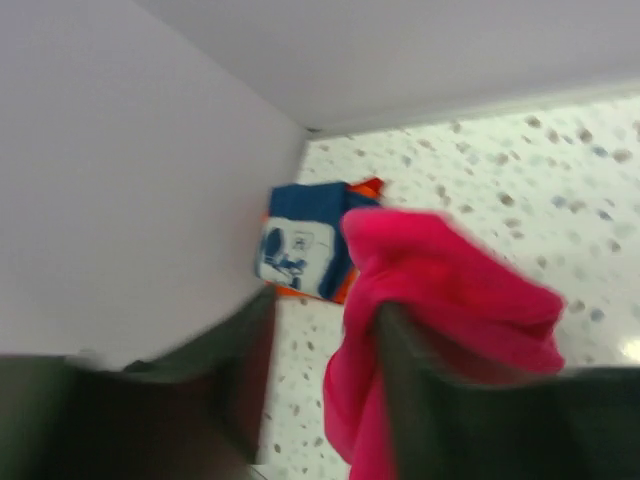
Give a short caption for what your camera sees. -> Bright cloth above a speckled surface
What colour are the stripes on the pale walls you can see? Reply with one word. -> Unstriped
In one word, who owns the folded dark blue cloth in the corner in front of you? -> Unknown
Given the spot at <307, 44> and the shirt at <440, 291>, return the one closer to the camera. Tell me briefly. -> That's the shirt at <440, 291>.
